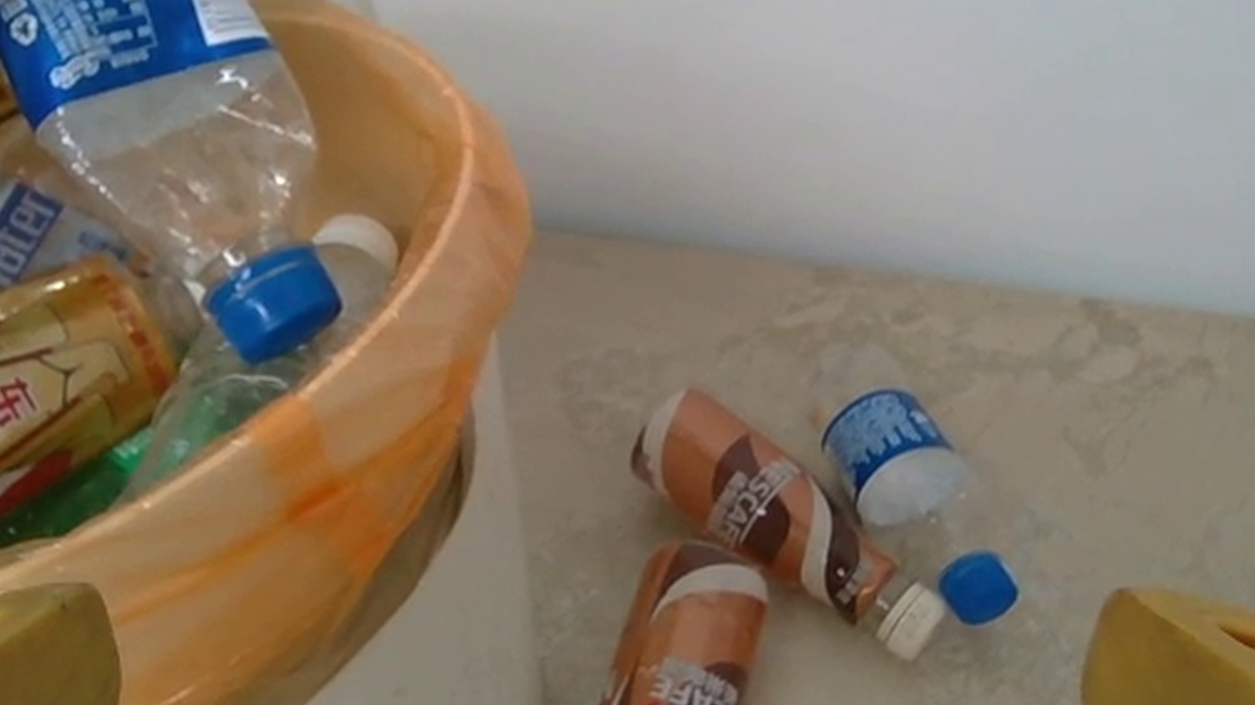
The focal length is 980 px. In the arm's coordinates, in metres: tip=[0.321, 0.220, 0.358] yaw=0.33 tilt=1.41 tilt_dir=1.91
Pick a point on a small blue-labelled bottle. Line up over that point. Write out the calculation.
Small blue-labelled bottle: at (897, 449)
Where the gripper would land: below the image
Offset right in the image ≈ 0.114 m
Offset up in the image ≈ 0.281 m
Image right, in the arm's axes = (cos(yaw), sin(yaw)) = (cos(0.33), sin(0.33)) = (0.946, 0.324)
Image up, in the arm's axes = (-sin(yaw), cos(yaw)) = (-0.324, 0.946)
Move = offset right * image right + offset up * image up = 0.114 * (0.946, 0.324) + 0.281 * (-0.324, 0.946) = (0.017, 0.303) m
Target = tip + move = (0.321, 0.220) + (0.017, 0.303) = (0.338, 0.523) m
Length of the move = sqrt(0.017^2 + 0.303^2) = 0.303 m
Lined up already (within 0.02 m)? 0.303 >= 0.02, so no
